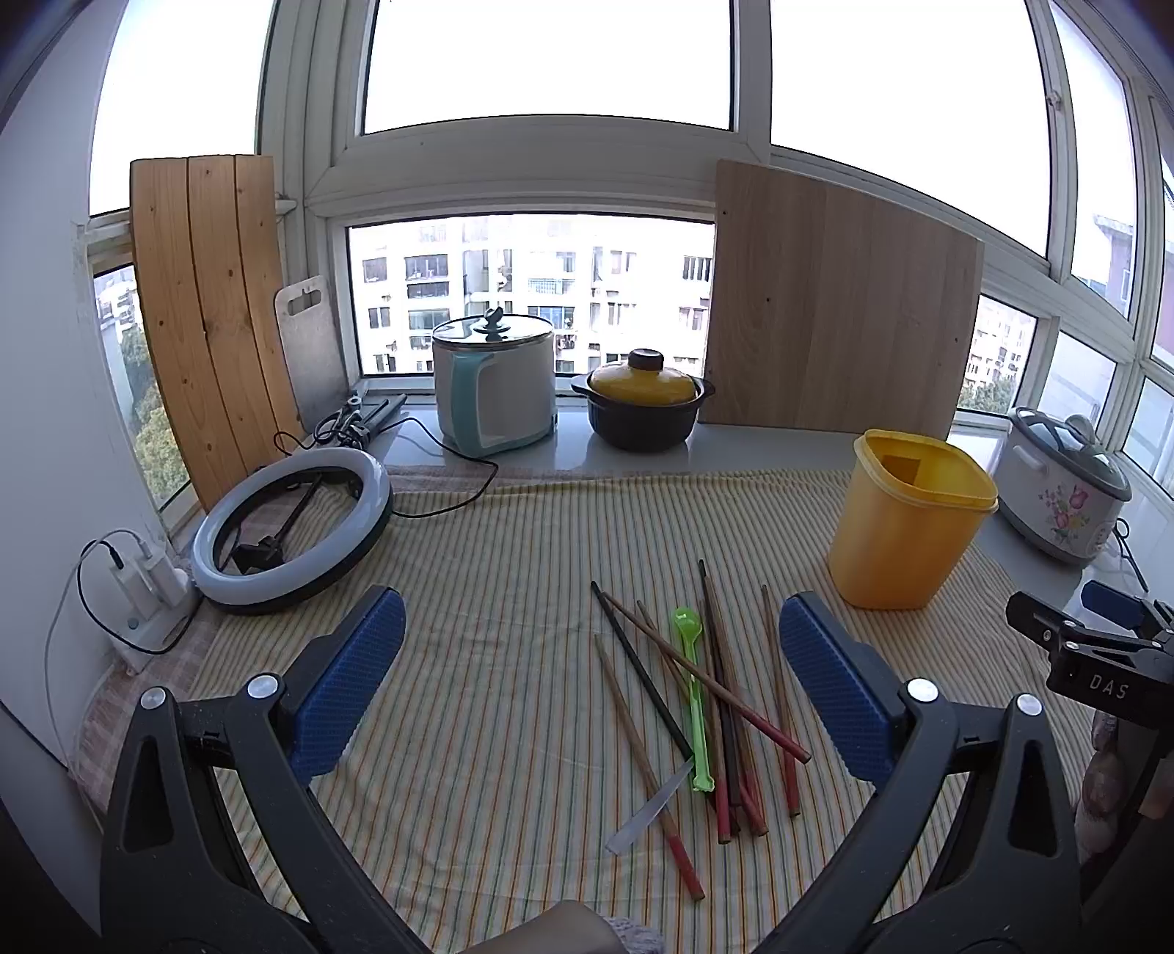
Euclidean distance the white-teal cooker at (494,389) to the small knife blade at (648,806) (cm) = 46.1
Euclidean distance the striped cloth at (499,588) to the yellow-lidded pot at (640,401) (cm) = 30.4
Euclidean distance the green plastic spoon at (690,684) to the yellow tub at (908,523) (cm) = 21.5
